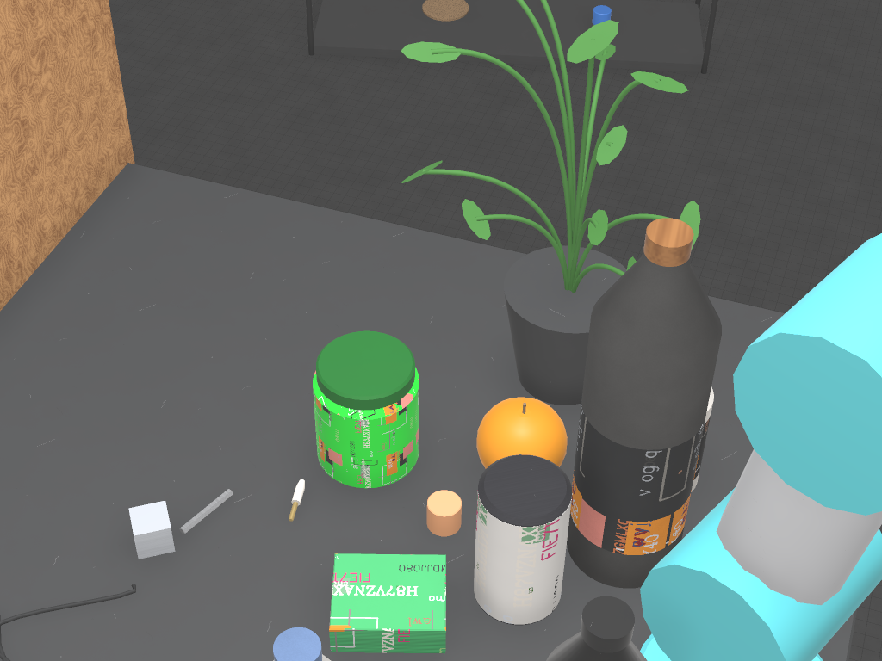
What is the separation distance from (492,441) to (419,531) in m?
0.091

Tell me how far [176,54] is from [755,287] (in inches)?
47.56

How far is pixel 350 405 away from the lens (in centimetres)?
110.9

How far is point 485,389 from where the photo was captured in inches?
49.53

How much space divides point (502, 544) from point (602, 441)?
0.328 feet

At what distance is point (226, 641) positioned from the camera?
1.064 metres

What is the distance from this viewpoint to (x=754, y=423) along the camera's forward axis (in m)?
0.761

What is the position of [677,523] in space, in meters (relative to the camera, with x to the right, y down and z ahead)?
(0.174, 0.143, 1.072)

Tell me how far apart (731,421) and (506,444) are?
0.721ft

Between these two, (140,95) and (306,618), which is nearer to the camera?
(306,618)

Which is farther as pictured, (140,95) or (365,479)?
(140,95)

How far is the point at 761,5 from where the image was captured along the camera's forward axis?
295.0cm

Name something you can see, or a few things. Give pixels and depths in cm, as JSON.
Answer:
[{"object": "cylinder", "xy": [444, 513], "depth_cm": 112.2}, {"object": "can", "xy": [521, 538], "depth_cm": 100.4}]

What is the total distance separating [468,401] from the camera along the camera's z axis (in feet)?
4.092

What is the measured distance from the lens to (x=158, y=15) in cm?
289.3

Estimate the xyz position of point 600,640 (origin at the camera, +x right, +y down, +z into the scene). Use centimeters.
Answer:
(9.0, 17.5, 81.9)

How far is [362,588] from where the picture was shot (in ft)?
3.493

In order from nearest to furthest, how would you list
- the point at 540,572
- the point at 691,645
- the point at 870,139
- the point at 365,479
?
1. the point at 691,645
2. the point at 540,572
3. the point at 365,479
4. the point at 870,139
